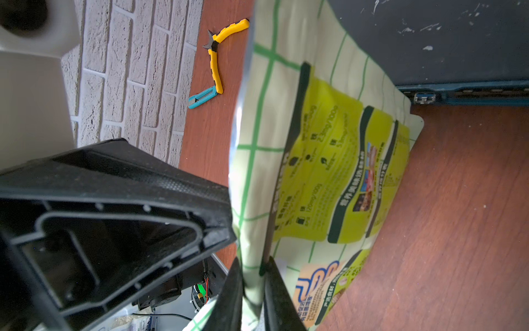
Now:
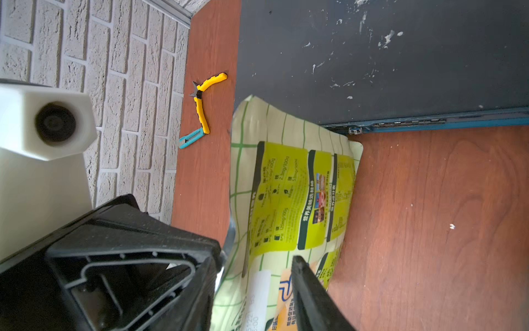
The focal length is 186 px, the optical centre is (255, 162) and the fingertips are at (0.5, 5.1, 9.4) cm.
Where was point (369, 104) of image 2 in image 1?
[460, 58]
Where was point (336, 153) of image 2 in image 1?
[397, 120]
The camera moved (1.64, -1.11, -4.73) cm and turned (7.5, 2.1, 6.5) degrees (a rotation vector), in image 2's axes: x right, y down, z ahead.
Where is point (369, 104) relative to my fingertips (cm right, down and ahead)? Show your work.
In image 1: (460, 58)
Lens distortion: small
With the camera's turn undone = (460, 58) rotated by (-7.5, -2.1, -6.5) degrees = (423, 72)
Shift in x = 423 - 369 = 54 px
Pixels from centre = 423 - 255 = 168 px
Depth = (focal length × move right - pixels from centre × move ahead) / shift = (186 × 1.64 - 168 × (-4.73)) / 54 = (305.04 - (-794.64)) / 54 = 1099.68 / 54 = 20.4 cm
Right of the camera ≈ 12.6 cm
Down from the camera ≈ -6.0 cm
From the fingertips = (right, down, depth) - fingertips = (12.6, -6.0, 20.4) - (0.5, 5.1, 9.4) = (12.1, -11.1, 11.0) cm
Is that point where the fingertips would close? no
